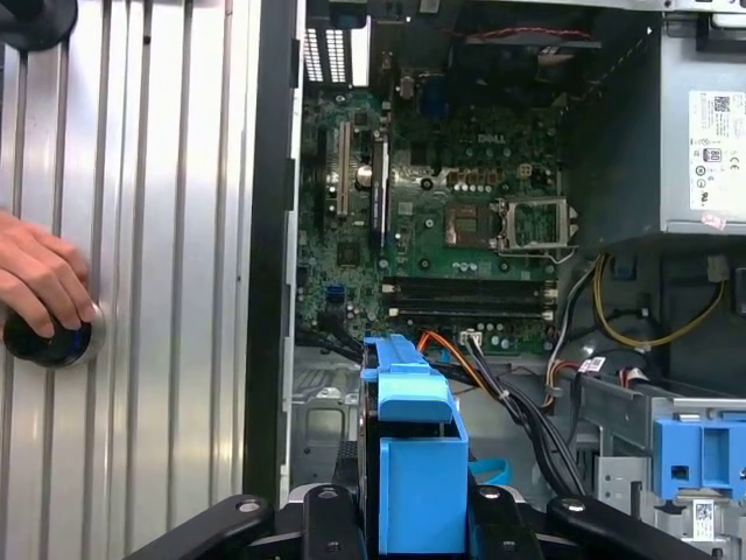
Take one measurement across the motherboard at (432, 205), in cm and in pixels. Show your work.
Actual size ≈ 20.0 cm
Opposite edges: (421, 330), (440, 120)
Apparent size = √((440 - 421)² + (330 - 120)²) = 211 px
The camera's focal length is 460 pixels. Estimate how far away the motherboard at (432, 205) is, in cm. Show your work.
Depth = focal length × actual size / apparent size = 460 × 20.0 / 211 = 43.6 cm
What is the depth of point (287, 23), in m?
0.280
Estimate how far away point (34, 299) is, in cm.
37.5
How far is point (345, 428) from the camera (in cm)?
44.0
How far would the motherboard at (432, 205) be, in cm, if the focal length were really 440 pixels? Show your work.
Depth = focal length × actual size / apparent size = 440 × 20.0 / 211 = 41.7 cm
